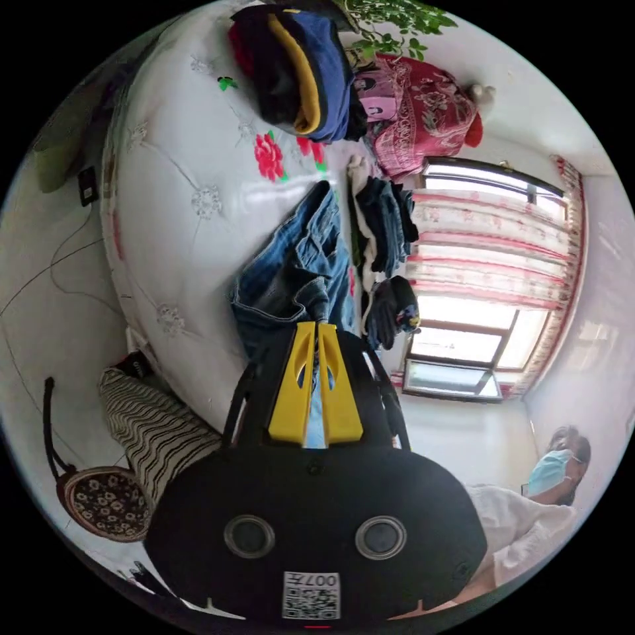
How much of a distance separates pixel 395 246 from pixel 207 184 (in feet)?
2.503

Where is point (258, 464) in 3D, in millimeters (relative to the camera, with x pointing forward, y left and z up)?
(46, 19, -43)

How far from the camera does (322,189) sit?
37.7 centimetres

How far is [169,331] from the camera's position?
0.553ft

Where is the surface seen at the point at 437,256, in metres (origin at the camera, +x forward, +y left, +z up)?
(1.740, -1.282, 0.740)

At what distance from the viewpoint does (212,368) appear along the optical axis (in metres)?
0.224

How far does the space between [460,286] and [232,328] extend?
2356mm

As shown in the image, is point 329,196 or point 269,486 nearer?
point 269,486

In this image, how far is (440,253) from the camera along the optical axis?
5.594 feet

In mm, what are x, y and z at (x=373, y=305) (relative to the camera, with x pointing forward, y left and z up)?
(1065, -306, 107)

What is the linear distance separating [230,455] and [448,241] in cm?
226.6

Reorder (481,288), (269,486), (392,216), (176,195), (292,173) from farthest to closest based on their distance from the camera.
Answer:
(481,288) → (392,216) → (292,173) → (176,195) → (269,486)

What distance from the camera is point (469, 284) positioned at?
1717 mm

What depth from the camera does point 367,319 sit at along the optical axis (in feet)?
3.652

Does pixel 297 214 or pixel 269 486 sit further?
pixel 297 214

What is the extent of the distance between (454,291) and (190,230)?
94.24 inches

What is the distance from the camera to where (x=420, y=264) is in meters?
1.862

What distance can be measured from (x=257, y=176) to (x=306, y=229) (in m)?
0.132

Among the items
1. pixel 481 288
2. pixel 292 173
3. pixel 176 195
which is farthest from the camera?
pixel 481 288

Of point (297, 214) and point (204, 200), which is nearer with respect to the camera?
point (204, 200)

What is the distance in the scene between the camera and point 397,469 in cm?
4.4

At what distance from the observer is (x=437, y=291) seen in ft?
6.271

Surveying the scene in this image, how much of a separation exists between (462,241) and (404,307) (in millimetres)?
1386
